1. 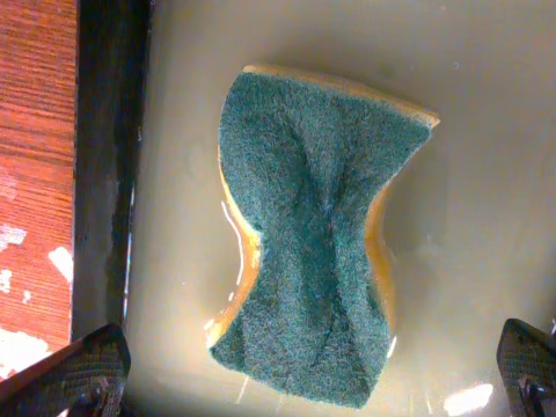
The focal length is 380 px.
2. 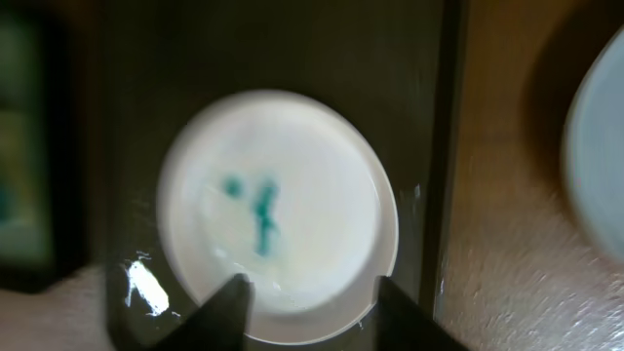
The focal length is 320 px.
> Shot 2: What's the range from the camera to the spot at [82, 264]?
12.5 in
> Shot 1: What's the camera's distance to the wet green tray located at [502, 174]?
5.4 in
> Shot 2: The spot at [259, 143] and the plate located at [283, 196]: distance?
1.8 in
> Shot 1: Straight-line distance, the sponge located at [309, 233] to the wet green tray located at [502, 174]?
3.2 in
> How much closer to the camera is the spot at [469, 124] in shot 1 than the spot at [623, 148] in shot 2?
2.1 in
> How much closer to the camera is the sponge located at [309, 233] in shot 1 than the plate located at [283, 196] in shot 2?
4.6 in
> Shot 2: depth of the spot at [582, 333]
7.9 in
